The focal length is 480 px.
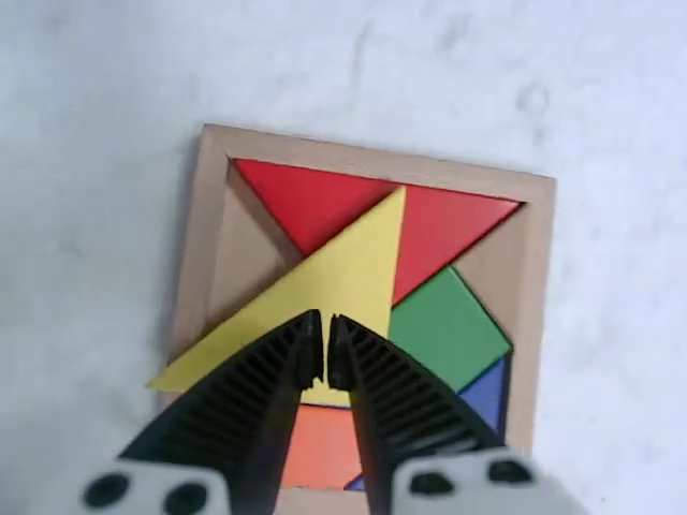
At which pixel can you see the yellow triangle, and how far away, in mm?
(334,274), 153 mm

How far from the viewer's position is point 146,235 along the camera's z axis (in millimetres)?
158

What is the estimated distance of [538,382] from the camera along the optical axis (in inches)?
6.66

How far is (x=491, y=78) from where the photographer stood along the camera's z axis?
0.573ft

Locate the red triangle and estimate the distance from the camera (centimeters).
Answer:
(312, 205), 15.6 centimeters

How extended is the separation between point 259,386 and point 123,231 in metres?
0.09

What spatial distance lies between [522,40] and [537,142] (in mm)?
38

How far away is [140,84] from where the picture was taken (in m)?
0.16

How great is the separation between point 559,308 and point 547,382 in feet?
0.09

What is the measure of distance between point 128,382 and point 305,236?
0.240ft

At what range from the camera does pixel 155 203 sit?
0.16 meters

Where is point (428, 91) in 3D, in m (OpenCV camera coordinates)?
(0.026, -0.059, 0.172)

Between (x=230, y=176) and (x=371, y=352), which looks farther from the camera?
(x=230, y=176)

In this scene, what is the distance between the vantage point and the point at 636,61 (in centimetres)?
18.1

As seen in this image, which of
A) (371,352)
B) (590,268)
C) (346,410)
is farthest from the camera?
(590,268)

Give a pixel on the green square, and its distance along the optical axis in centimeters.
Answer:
(446,327), 15.5 centimeters

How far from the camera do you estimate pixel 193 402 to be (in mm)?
92

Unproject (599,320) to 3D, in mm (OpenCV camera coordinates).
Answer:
(87, 22, 173)

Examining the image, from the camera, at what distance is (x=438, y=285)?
156 mm

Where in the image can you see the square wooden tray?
(376,160)

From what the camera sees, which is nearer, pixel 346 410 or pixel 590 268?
pixel 346 410
